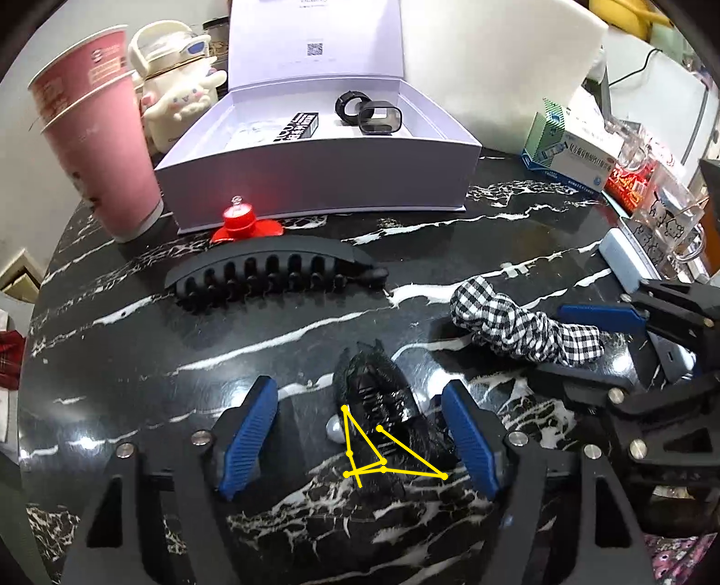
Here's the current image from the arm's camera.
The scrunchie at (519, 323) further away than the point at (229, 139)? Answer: No.
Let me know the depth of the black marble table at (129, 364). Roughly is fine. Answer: Its depth is about 119 mm.
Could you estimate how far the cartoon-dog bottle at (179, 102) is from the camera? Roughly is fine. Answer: The cartoon-dog bottle at (179, 102) sits about 204 mm away.
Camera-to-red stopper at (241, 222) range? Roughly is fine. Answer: Around 150 mm.
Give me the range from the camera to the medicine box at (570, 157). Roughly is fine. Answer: It's about 239 mm away.
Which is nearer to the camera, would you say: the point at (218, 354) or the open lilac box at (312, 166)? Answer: The point at (218, 354), I think.
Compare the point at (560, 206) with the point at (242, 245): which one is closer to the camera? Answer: The point at (242, 245), by the look of it.
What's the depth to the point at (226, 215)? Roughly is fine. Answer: About 147 mm from the camera.
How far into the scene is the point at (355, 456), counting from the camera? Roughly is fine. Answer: Maybe 101 mm.
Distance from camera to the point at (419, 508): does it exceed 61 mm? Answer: Yes.
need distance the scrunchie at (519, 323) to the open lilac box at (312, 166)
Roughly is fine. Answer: About 146 mm apart.
